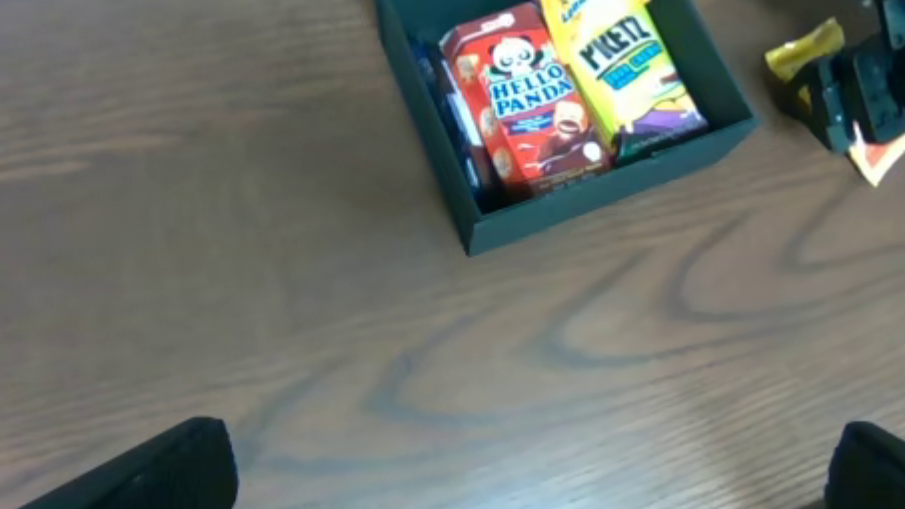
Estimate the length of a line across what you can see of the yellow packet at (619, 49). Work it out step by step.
Real size: about 7.1 cm
Endpoints: (572, 71), (657, 32)
Size in pixels = sqrt((657 - 572)^2 + (71 - 32)^2) = 94 px
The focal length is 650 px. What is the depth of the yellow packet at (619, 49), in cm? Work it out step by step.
Distance from the camera = focal length * real size / size in pixels = 650 * 7.1 / 94 = 49.1 cm
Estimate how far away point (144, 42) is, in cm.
46.7
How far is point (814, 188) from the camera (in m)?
0.50
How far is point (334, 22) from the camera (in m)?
0.49
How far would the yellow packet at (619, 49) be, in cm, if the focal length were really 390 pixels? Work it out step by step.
Distance from the camera = focal length * real size / size in pixels = 390 * 7.1 / 94 = 29.5 cm
